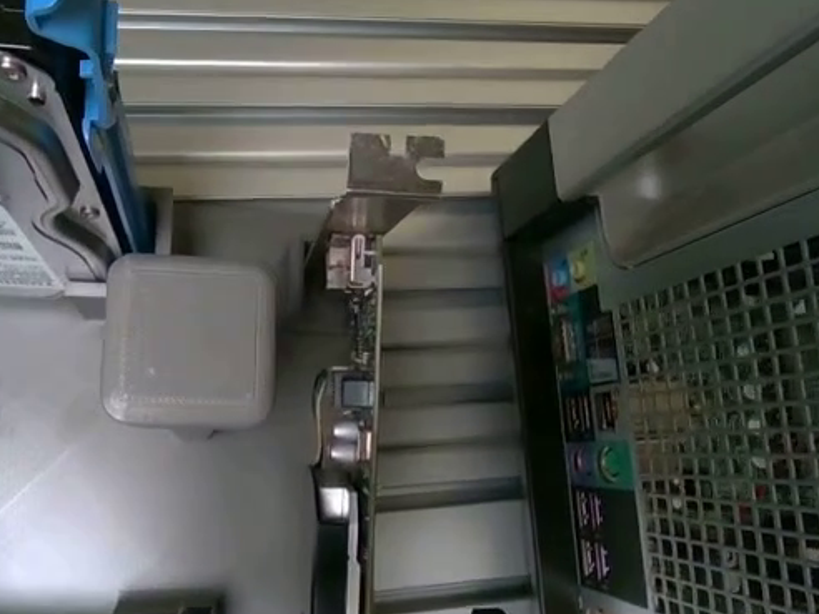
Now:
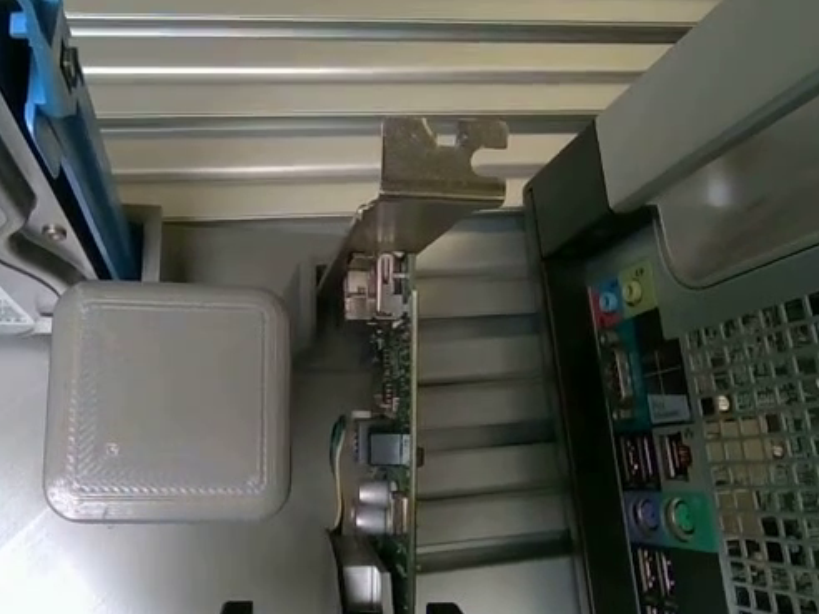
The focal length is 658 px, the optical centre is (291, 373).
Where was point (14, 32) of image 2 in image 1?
[82, 74]
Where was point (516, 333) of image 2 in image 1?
[484, 304]
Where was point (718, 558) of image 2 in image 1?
[634, 495]
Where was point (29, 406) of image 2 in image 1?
[54, 359]
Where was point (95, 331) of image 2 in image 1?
[139, 289]
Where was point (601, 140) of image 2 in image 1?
[552, 137]
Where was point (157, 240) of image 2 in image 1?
[168, 217]
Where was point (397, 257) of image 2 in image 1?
[368, 237]
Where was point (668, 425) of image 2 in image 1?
[602, 384]
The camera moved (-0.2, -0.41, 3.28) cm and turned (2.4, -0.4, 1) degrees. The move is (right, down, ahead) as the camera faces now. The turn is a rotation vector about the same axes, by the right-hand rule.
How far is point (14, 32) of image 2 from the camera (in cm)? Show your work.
Same point in image 1: (82, 74)
Lens distortion: small
With the camera's turn undone = (82, 74) rotated by (-2.4, 0.4, -1) degrees = (86, 111)
Shift in y = 111 − 32 = 79 px
Pixels from centre = 111 − 373 = -262 px
Depth = (focal length × move down − pixels from centre × move ahead) ÷ shift = (658 × (-0.41) − (-262) × 3.28) ÷ 79 = (-269.78 − (-859.36)) ÷ 79 = 589.58 ÷ 79 = 7.5 cm
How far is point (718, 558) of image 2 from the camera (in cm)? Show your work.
Same point in image 1: (634, 495)
Lens distortion: small
With the camera's turn undone = (634, 495) rotated by (-2.4, 0.4, -1) degrees = (645, 518)
Shift in x = 645 − 718 = -73 px
Pixels from centre = 645 − 291 = 354 px
Depth = (focal length × move right − pixels from centre × move ahead) ÷ shift = (658 × (-0.2) − 354 × 3.28) ÷ (-73) = (-131.6 − 1161.12) ÷ (-73) = -1292.72 ÷ (-73) = 17.7 cm
